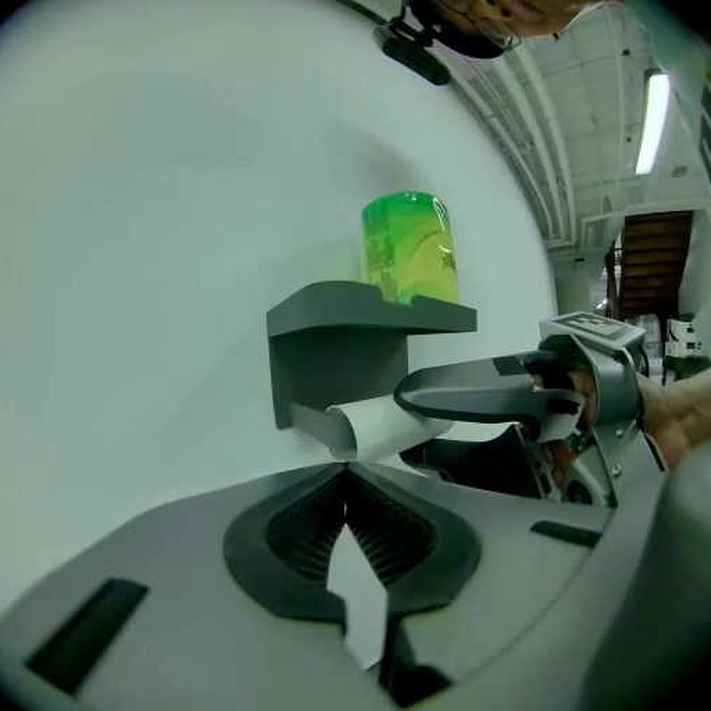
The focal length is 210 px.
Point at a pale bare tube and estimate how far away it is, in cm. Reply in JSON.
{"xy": [382, 428], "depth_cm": 11.4}
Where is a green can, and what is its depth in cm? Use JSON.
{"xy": [410, 253], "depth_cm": 14.6}
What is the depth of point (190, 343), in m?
0.128
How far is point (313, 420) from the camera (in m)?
0.135
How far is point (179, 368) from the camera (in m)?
0.124
